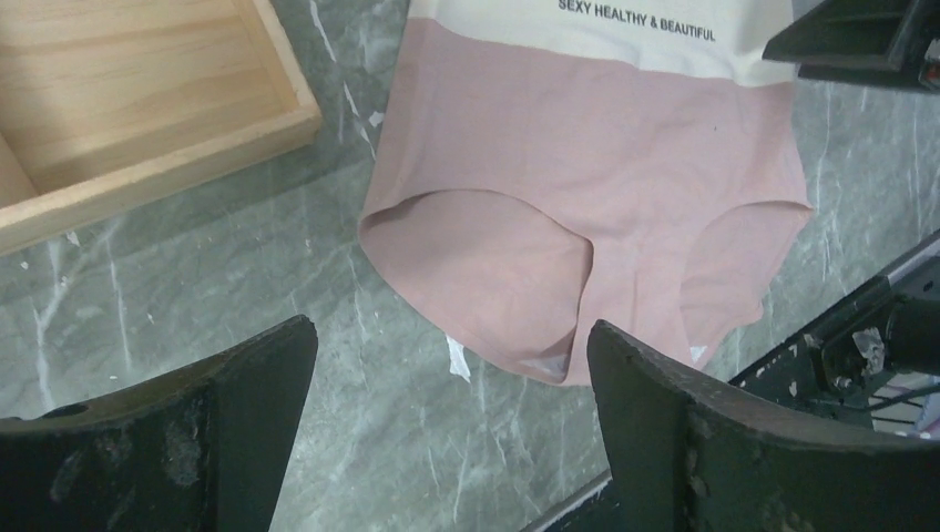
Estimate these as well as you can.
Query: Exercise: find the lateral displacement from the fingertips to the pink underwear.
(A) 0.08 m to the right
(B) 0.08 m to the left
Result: A
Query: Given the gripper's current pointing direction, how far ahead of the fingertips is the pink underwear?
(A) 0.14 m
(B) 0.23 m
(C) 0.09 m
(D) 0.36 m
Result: A
